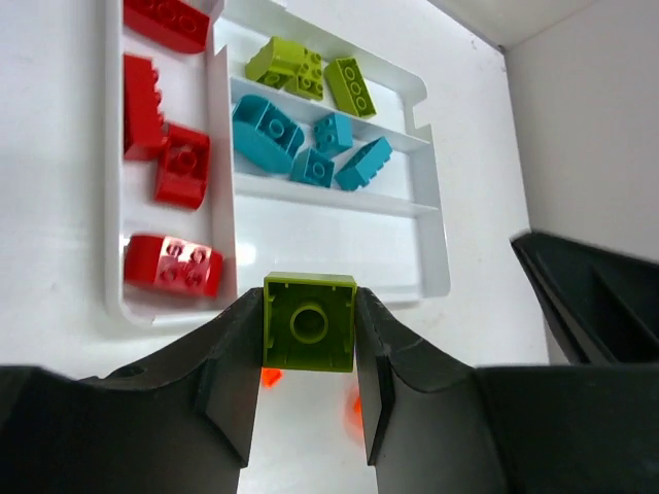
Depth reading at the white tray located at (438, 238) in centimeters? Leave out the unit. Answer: 46.3
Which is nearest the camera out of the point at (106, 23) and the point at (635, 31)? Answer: point at (106, 23)
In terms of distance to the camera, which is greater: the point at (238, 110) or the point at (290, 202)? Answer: point at (290, 202)
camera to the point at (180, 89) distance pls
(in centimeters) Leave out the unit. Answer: 31.6
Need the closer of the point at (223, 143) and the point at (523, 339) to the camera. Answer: point at (223, 143)
